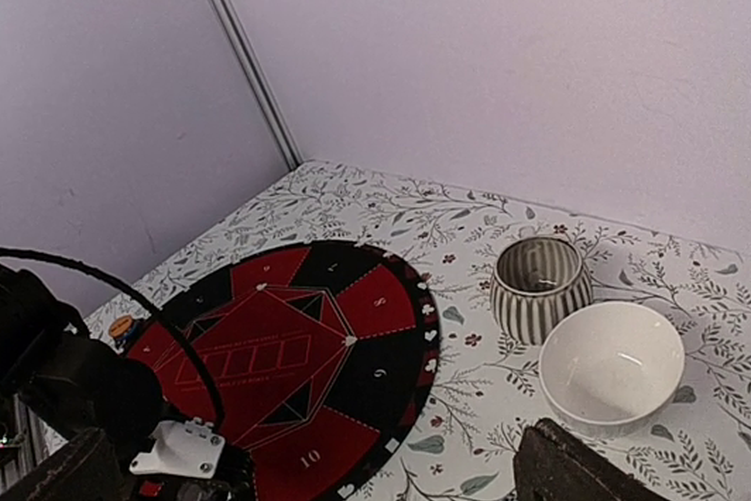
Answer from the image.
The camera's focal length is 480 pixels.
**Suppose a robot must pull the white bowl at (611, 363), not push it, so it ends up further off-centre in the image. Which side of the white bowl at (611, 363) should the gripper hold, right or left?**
right

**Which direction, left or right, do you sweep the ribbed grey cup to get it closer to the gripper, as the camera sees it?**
left

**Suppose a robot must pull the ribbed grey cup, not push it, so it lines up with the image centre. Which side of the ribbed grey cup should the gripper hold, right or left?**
left

